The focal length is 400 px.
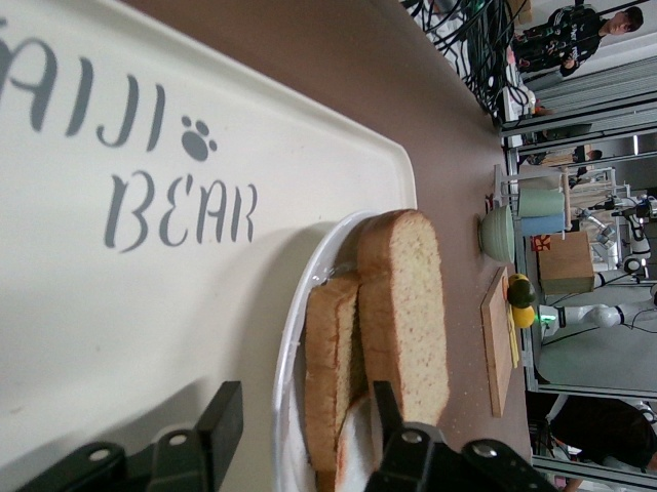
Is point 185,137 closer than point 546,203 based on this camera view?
Yes

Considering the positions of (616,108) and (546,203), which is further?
(616,108)

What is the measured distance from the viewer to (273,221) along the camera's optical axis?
0.218 metres

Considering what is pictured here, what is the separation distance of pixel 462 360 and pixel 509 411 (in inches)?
19.99

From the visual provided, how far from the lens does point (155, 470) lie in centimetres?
9.7

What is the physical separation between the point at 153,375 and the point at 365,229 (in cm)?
13.0

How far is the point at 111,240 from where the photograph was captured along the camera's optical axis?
0.453 feet

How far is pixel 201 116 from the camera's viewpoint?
17.8 cm

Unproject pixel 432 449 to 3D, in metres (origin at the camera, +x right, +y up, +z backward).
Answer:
(0.029, -0.057, -0.112)

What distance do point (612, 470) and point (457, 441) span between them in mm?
1249

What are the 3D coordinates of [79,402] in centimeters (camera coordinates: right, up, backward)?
(-7.9, -4.8, -12.4)

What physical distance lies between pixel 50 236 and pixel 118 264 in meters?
0.023

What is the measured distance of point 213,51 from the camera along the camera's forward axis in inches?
7.01

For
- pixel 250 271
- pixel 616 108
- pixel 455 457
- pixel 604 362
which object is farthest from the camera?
pixel 604 362

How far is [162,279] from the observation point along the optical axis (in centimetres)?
15.4

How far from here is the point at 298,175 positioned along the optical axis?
0.241 m

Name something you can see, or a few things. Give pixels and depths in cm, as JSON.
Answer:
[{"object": "tray", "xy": [104, 308], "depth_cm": 13.3}, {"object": "bread", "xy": [411, 308], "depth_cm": 22.4}]

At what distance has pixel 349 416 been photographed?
208mm
